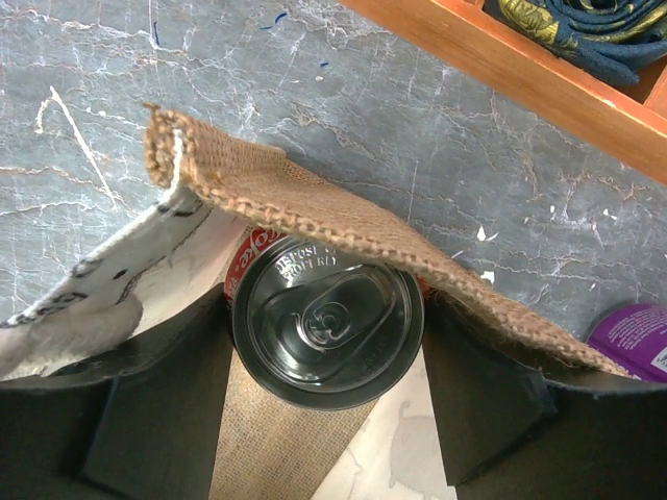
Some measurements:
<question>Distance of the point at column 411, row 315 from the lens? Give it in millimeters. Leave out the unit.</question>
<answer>121</answer>
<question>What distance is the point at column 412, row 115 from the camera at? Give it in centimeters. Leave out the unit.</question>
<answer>21.5</answer>
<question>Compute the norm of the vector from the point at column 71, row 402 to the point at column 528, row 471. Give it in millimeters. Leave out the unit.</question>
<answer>75</answer>
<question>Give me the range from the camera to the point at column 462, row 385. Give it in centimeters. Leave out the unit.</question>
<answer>10.1</answer>
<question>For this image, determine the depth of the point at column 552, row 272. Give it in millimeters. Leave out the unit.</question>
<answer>233</answer>
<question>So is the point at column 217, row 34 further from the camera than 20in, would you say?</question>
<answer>no</answer>
